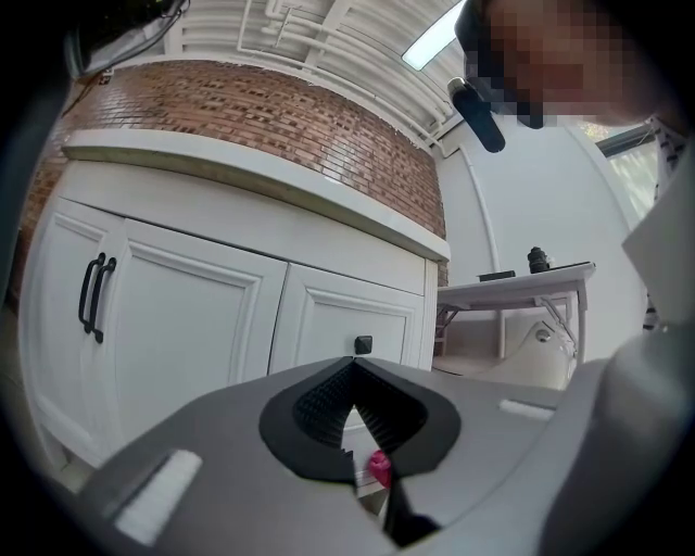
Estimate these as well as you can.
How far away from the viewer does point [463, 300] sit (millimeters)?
631 millimeters
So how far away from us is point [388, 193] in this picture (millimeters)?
1063 millimeters
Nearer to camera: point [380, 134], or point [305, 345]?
point [305, 345]
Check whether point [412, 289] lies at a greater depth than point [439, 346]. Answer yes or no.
no
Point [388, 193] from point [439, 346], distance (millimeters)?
1094 millimeters
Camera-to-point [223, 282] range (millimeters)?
190 millimeters
